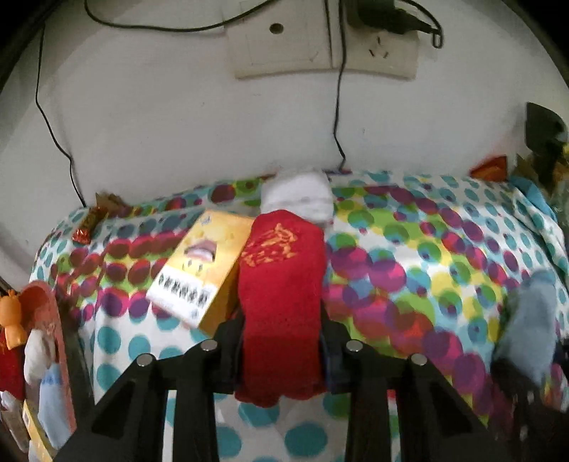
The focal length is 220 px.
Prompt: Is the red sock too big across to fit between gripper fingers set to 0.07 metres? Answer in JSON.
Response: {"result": false}

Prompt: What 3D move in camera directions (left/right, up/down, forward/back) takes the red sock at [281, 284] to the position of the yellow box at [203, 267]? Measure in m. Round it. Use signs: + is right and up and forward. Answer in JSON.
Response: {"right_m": -0.05, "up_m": 0.00, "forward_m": 0.04}

